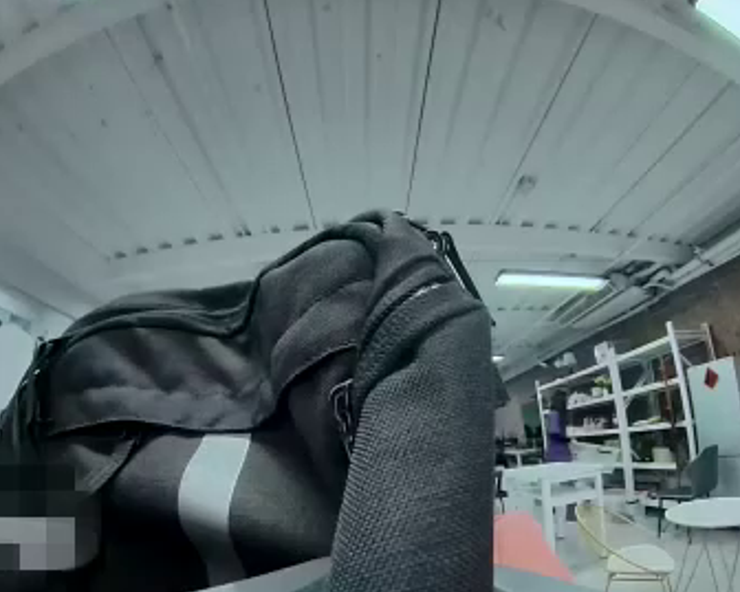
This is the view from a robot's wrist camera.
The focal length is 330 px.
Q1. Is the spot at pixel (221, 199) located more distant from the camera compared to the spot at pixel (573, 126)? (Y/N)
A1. Y

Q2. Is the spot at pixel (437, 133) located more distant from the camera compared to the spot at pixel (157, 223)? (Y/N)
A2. N

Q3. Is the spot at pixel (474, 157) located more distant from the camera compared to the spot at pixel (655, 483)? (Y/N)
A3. N

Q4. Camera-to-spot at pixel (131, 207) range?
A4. roughly 2.34 metres

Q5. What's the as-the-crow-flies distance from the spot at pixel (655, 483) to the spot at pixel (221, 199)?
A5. roughly 5.24 metres

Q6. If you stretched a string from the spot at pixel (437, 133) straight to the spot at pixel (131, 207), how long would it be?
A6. roughly 2.22 metres

